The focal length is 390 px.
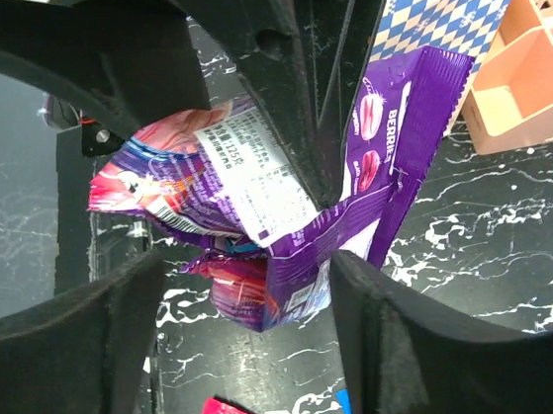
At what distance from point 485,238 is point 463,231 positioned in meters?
0.02

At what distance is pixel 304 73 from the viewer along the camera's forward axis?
0.312 ft

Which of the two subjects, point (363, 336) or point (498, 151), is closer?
point (363, 336)

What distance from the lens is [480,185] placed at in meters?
0.43

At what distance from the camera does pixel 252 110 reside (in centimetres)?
12.7

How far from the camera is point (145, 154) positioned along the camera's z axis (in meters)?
0.12

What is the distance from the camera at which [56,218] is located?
1.652 feet

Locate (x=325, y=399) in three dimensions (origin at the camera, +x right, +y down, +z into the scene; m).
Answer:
(0.048, 0.188, 0.375)

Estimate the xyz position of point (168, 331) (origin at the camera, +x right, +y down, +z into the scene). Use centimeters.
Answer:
(-11.9, 13.8, 42.5)

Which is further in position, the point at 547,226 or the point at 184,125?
the point at 547,226

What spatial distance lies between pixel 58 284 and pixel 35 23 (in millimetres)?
438

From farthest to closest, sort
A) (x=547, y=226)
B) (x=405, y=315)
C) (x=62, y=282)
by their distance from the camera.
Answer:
1. (x=62, y=282)
2. (x=547, y=226)
3. (x=405, y=315)

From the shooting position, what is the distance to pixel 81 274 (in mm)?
467

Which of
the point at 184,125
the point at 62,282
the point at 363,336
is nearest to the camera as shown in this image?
the point at 363,336

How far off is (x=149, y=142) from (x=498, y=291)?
383 millimetres

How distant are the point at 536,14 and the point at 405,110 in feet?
1.16

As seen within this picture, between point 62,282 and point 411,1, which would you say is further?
point 62,282

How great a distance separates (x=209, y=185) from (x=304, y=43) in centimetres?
4.8

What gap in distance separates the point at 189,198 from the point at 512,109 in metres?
0.46

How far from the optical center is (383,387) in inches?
3.46

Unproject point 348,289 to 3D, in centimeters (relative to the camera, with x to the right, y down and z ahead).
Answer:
(2.2, 2.5, 11.9)

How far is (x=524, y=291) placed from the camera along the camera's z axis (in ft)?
1.25

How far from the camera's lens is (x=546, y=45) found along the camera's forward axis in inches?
14.95
